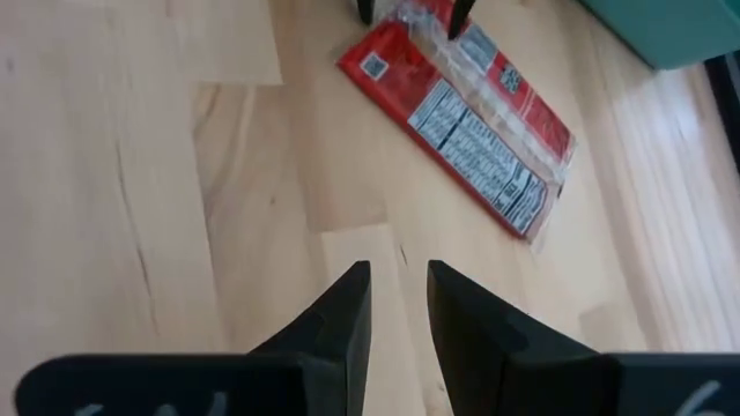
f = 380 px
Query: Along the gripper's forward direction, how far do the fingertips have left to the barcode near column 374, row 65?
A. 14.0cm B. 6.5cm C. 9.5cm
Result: A.
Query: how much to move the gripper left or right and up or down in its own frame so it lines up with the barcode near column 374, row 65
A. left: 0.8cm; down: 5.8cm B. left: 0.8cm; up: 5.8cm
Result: B.
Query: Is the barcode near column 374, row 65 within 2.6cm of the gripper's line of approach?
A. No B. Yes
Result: A.
